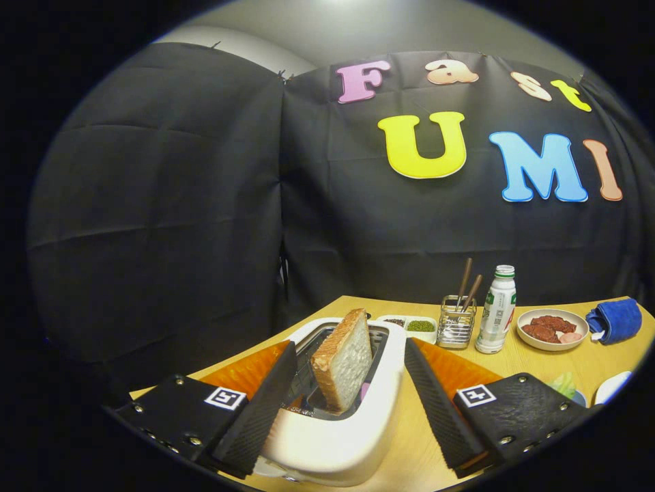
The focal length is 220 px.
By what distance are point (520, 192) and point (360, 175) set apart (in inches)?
22.30

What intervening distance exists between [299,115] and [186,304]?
1.020m

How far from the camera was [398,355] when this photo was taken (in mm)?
163

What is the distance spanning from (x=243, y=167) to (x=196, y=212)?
270mm

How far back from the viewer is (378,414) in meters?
0.095

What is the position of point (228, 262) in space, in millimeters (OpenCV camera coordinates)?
(-358, 65, 747)

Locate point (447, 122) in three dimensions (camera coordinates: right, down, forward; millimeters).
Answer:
(407, -510, 588)

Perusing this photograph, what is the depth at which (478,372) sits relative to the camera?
0.245 feet

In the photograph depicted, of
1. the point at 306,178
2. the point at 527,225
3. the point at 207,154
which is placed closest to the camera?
the point at 527,225

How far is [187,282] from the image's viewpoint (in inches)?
24.51

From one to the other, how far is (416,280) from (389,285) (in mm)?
96

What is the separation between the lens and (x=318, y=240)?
34.24 inches

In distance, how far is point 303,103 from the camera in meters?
0.884

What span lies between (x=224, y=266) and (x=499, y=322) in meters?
0.814

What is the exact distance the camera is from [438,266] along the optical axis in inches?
25.48

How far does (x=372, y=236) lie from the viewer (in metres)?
0.751

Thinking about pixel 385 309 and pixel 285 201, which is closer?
pixel 385 309

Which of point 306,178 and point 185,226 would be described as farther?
point 306,178

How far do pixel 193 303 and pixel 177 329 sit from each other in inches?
5.06

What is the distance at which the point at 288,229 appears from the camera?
0.938 m

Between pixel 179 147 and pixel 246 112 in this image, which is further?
pixel 246 112

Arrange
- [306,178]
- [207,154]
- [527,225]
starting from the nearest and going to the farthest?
[527,225] → [207,154] → [306,178]

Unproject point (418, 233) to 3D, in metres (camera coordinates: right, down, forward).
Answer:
(0.291, -0.049, 0.676)
